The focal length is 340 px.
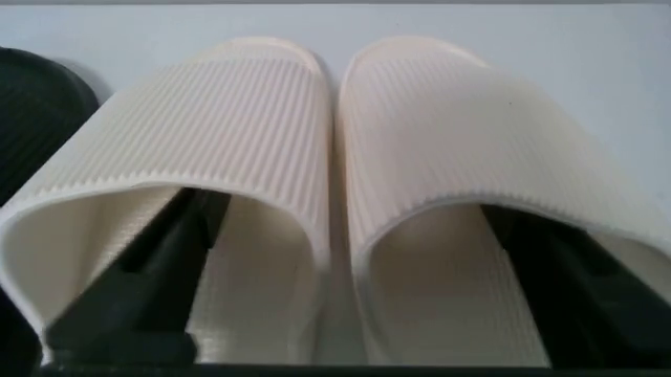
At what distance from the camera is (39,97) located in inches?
6.65

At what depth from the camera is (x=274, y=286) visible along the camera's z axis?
152mm

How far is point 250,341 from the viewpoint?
0.465 feet

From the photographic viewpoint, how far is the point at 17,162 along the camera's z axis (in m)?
0.150

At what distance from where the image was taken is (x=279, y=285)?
15.3 cm

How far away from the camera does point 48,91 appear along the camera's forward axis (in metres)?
0.172

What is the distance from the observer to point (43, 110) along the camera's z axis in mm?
166

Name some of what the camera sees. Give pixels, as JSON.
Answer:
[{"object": "cream slippers", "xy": [241, 115]}]
